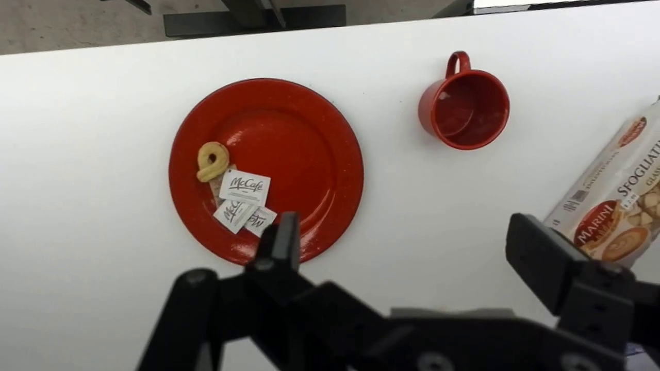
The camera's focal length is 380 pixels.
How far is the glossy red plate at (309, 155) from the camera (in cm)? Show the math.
True size ≈ 25.9 cm
Edge pixels: (169, 176), (363, 165)
Size in pixels = sqrt((363 - 169)^2 + (176 - 165)^2) = 194 px
Distance = focal length * true size / size in pixels = 380 * 25.9 / 194 = 50.7 cm
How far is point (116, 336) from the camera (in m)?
0.570
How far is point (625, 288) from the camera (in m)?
0.108
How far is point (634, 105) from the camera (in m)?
0.518
